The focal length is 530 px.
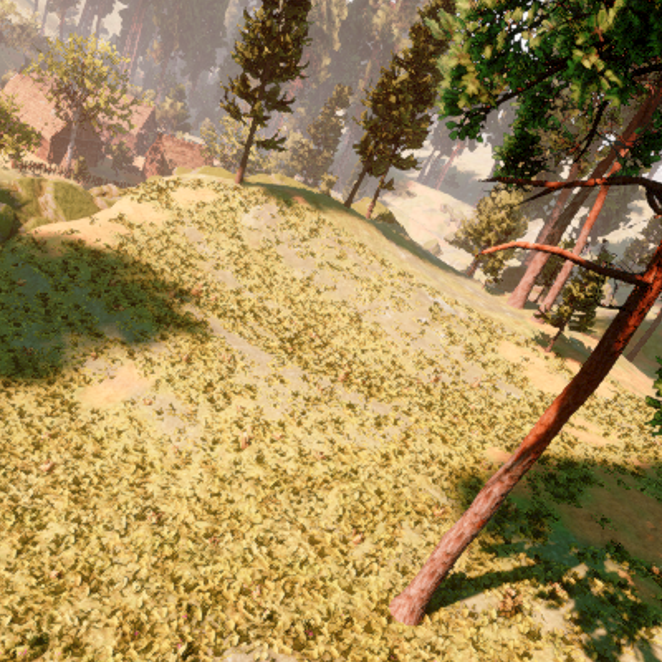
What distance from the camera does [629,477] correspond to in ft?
74.1

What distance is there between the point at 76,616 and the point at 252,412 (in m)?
9.63

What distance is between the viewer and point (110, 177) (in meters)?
78.6

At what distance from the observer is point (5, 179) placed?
59.6 meters

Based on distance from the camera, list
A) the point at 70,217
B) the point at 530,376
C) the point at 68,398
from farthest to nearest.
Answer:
the point at 530,376, the point at 70,217, the point at 68,398

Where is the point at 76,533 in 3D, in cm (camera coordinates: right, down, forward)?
(-751, 601, 1485)

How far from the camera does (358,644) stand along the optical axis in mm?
12623

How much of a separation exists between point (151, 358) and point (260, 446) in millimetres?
7078

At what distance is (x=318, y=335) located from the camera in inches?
1187

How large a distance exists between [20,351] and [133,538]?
11018mm

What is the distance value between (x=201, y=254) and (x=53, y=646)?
24.7 m

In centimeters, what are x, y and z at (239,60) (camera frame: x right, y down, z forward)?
(-579, -1666, 3486)

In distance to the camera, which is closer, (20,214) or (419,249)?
(20,214)

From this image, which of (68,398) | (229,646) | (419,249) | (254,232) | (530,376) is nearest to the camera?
(229,646)

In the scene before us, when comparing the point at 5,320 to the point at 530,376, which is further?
the point at 530,376

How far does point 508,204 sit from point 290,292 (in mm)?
29235

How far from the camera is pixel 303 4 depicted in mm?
33958

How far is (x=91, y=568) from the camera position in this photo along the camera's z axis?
45.0 feet

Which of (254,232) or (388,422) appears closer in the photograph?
(388,422)

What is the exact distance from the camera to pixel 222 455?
722 inches

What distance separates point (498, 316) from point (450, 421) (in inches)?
770

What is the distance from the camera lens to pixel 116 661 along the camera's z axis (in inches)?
438

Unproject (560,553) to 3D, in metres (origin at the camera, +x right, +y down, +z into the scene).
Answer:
(7.37, 7.21, 16.64)
